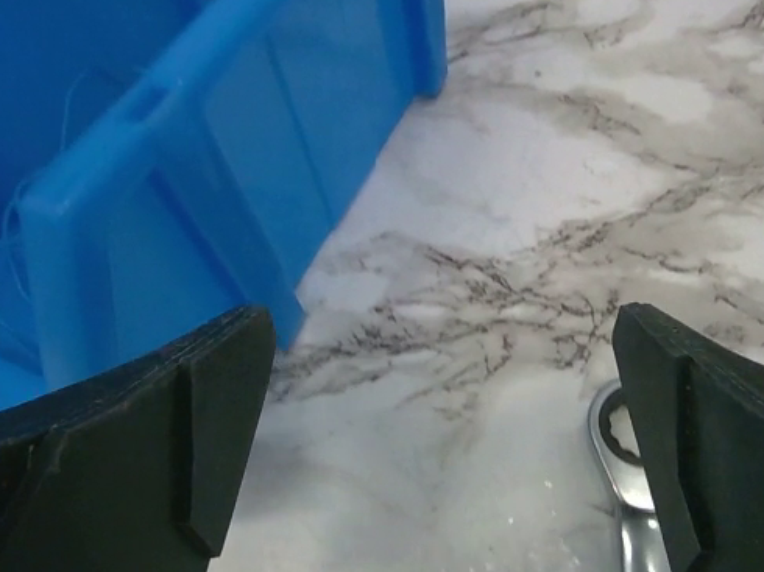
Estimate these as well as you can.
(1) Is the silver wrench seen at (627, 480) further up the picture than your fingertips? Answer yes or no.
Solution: no
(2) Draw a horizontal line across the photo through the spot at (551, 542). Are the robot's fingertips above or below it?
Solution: above
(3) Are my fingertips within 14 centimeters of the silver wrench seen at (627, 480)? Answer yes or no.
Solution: yes
